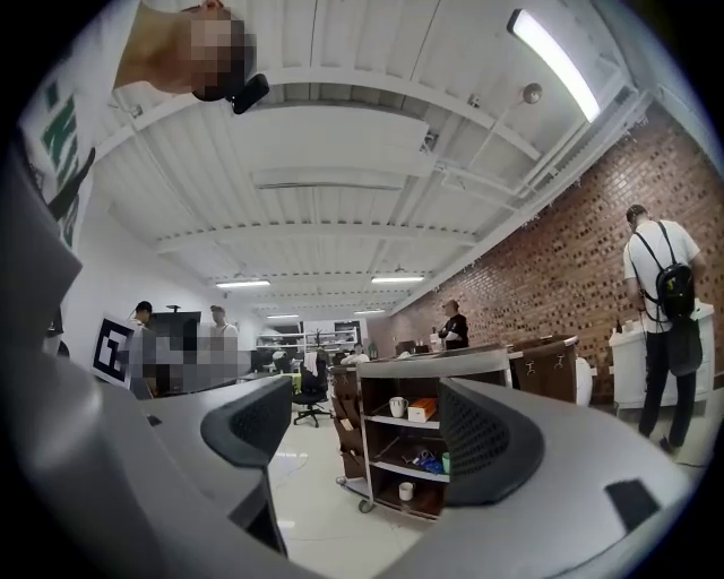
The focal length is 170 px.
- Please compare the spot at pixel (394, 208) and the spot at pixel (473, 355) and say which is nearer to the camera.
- The spot at pixel (473, 355)
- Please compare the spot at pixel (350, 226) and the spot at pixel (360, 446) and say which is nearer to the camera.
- The spot at pixel (360, 446)
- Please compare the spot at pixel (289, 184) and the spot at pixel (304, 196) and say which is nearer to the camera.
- The spot at pixel (289, 184)
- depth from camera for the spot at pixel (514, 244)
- 2.13 meters
